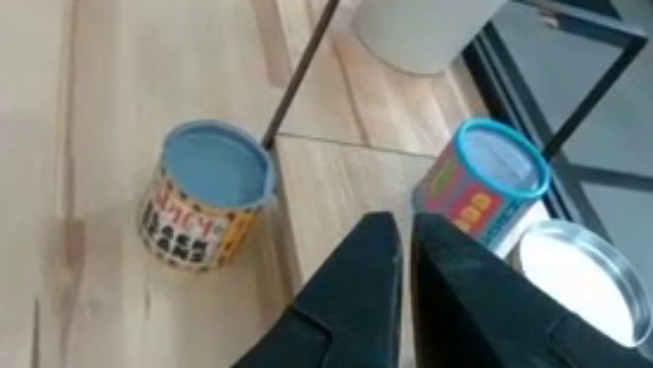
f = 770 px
Query: Is the surface at (15, 328) farther from the camera than the surface at (587, 74), or is it the other way around? Tell me briefly.
Result: The surface at (587, 74) is the farther one.
Query: The surface at (369, 127): more than 33 in from the lens or not?
Result: No
Query: I'd like the distance from the camera to the surface at (167, 67). Tell me briefly.
Result: It's about 21.5 in away.
Query: Okay, the surface at (385, 224) versus the surface at (338, 219): which one's closer to the camera? Tell me briefly.
Result: That's the surface at (385, 224).
Query: i need the depth for the surface at (10, 36)
Tell me briefly.
Result: I'd say 19.9 in.
